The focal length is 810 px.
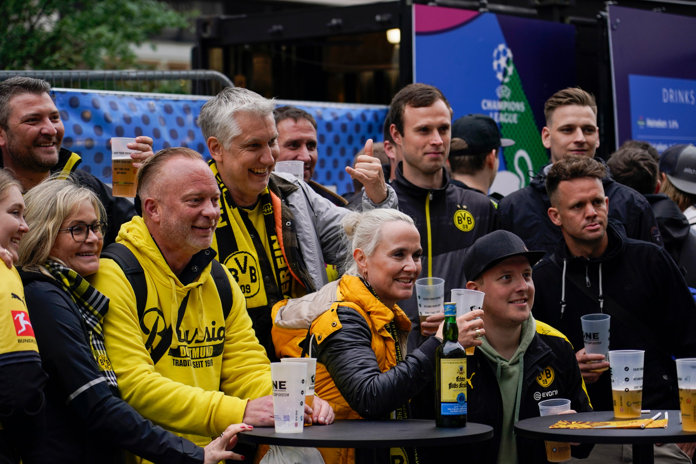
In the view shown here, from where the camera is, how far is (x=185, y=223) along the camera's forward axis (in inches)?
136

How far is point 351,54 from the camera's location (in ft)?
36.7

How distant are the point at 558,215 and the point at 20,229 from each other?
299cm

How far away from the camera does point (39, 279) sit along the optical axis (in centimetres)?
306

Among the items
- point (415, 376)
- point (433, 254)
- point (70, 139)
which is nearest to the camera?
point (415, 376)

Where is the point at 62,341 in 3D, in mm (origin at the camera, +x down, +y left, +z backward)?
(400, 1043, -2975)

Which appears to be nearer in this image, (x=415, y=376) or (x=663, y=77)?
(x=415, y=376)

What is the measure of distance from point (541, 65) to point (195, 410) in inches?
248

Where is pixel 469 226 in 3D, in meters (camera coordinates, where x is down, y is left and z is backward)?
(-0.03, -0.72, -4.81)

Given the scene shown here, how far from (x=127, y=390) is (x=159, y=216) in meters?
0.76

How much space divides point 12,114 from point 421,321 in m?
2.34

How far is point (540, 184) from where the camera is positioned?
5.20 metres

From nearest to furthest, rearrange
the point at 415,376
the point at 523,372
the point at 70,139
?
the point at 415,376 → the point at 523,372 → the point at 70,139

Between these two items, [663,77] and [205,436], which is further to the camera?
[663,77]

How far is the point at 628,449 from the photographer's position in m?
4.08

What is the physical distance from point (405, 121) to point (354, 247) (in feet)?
4.49

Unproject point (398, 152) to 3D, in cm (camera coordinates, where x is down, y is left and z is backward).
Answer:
(-51, -32, -519)

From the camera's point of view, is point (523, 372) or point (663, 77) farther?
point (663, 77)

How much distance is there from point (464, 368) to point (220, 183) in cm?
174

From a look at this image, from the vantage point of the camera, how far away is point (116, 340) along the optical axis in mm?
3203

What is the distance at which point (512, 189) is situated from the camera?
8.02 meters

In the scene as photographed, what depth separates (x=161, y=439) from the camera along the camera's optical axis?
3125 millimetres

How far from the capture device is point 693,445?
4449mm
